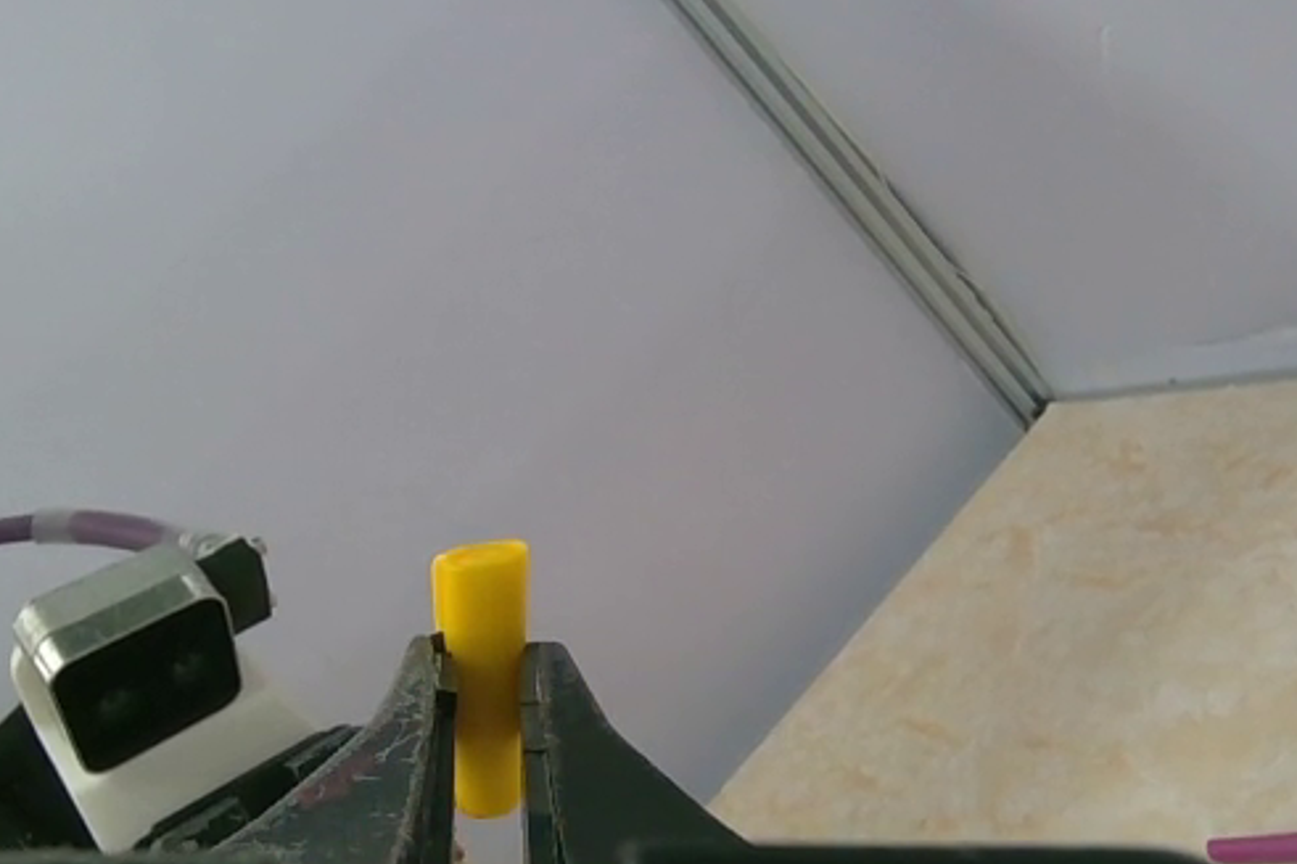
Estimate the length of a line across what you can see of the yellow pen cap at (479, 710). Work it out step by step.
Actual span ≈ 3.9 cm
Opposite edges: (479, 545), (479, 817)
Apparent span = 817 − 545 = 272 px
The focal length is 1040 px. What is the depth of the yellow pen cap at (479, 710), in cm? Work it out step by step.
Depth = focal length × actual span ÷ apparent span = 1040 × 3.9 ÷ 272 = 14.9 cm
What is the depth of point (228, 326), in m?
0.777
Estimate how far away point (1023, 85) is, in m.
0.709
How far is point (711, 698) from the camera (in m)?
0.884
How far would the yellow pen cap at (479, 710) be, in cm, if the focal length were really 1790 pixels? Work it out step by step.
Depth = focal length × actual span ÷ apparent span = 1790 × 3.9 ÷ 272 = 25.7 cm
